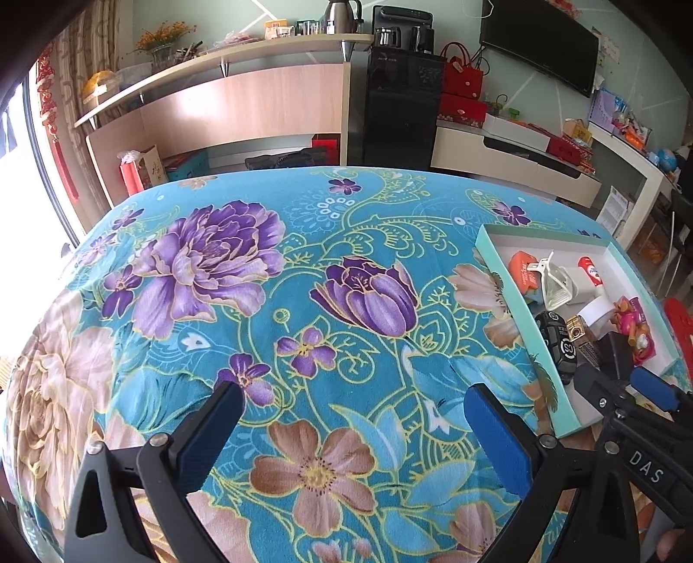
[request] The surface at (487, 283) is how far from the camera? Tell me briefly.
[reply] 0.243 meters from the camera.
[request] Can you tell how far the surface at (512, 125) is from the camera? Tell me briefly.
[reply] 0.970 meters, roughly.
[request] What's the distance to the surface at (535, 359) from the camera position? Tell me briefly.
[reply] Maybe 0.180 meters.
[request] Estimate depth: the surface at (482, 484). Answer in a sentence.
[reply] The depth is 0.127 meters.
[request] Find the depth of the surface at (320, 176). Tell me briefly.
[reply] Depth: 0.352 meters.
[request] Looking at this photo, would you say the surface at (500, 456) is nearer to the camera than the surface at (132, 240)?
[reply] Yes.
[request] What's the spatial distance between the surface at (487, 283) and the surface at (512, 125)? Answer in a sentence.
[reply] It comes to 1.376 meters.
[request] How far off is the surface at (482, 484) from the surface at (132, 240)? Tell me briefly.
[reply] Around 0.465 meters, point to point.
